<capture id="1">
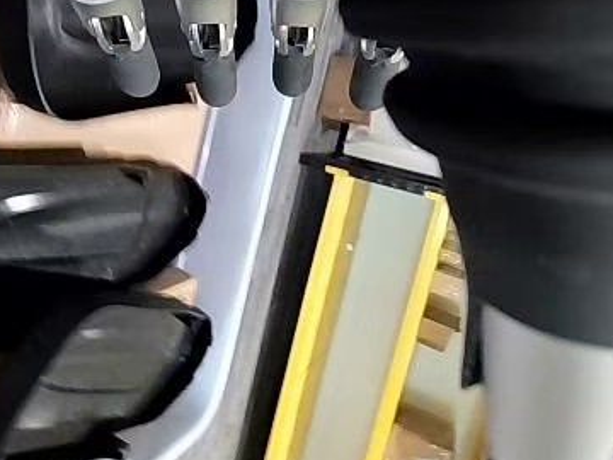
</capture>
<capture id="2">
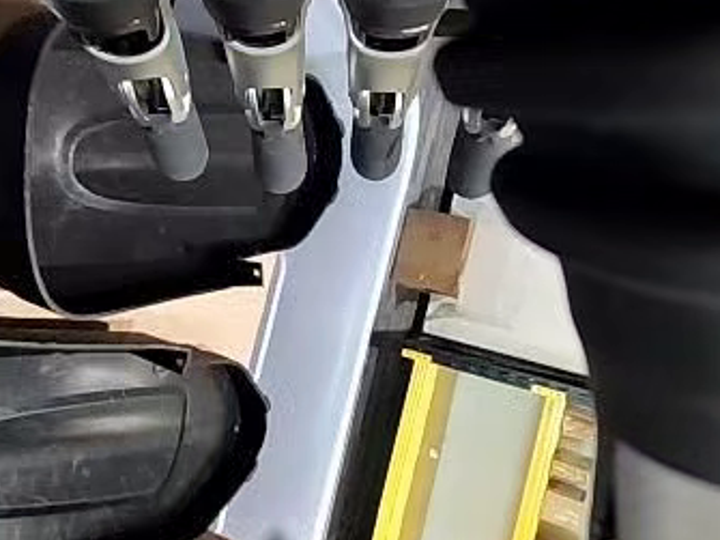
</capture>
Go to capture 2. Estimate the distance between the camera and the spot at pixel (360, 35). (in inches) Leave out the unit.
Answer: 5.6
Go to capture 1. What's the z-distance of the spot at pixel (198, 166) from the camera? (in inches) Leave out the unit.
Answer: 20.6
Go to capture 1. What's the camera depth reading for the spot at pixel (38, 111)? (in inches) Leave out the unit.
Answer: 11.5
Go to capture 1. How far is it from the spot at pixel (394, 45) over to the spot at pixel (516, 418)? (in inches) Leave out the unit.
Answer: 1.9
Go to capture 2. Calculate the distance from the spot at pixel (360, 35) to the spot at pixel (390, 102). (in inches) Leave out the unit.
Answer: 0.9
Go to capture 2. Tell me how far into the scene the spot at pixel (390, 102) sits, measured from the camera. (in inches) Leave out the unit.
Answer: 6.4
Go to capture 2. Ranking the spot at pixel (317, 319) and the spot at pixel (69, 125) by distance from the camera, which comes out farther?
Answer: spot at pixel (317, 319)
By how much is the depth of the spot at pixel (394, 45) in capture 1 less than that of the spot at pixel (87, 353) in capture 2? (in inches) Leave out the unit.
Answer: 9.8
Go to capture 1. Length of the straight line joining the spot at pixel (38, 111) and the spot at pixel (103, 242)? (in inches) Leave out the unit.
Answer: 5.7
